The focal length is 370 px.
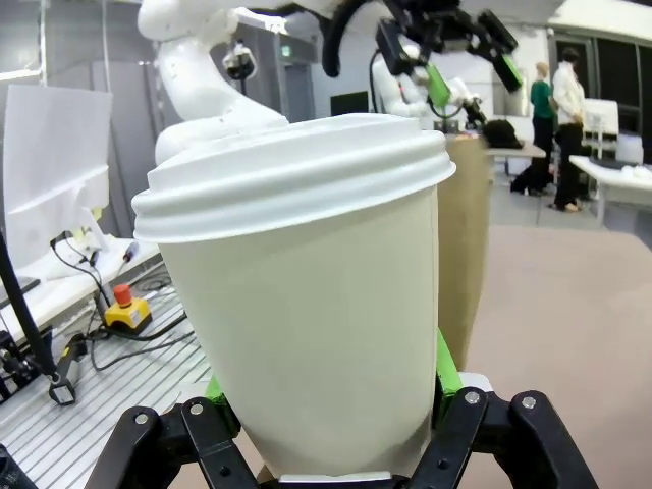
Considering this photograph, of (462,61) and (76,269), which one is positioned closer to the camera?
(76,269)

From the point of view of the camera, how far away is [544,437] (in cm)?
7.7

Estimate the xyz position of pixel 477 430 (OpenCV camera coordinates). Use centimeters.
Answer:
(4.1, 4.7, 8.6)

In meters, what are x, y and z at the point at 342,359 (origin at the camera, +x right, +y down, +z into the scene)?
(0.004, 0.023, 0.081)

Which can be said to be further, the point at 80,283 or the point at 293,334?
the point at 80,283

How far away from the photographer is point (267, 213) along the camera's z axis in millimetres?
66

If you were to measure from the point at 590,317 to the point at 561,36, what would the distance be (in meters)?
6.329

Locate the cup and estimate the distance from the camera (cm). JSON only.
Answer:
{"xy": [306, 326], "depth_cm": 7.6}

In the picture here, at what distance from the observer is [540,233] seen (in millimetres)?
639

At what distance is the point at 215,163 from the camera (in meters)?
0.069

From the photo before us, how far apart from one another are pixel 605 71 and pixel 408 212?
6684 mm

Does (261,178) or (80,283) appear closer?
(261,178)

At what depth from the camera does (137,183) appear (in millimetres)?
3217

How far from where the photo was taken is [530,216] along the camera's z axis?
127.94 inches

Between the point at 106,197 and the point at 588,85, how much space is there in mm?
6423

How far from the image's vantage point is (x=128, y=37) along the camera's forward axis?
2.784 metres

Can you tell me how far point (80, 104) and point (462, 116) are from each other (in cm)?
194.3

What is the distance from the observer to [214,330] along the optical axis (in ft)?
0.270
